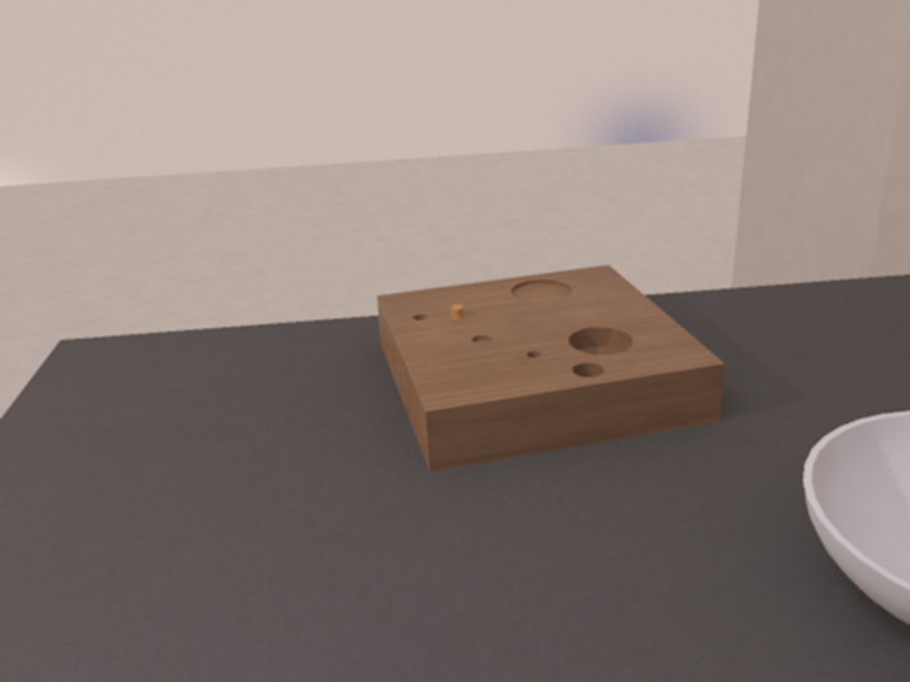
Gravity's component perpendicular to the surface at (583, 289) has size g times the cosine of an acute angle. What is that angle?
About 0 deg.
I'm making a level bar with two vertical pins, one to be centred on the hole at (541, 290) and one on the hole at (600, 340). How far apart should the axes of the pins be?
About 3.3 inches.
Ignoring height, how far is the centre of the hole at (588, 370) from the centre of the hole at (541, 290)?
About 4.6 inches.
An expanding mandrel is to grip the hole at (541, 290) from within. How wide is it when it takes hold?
About 1.6 inches.
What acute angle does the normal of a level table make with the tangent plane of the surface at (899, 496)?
About 53 deg.
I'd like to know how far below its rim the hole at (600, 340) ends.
About 0.5 inches.
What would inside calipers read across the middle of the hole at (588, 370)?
About 0.7 inches.
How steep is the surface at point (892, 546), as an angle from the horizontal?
About 2 deg.
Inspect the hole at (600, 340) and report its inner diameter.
About 1.5 inches.
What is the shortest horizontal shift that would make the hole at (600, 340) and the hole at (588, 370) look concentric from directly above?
About 1.5 inches.
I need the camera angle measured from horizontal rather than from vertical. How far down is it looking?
About 25 deg.
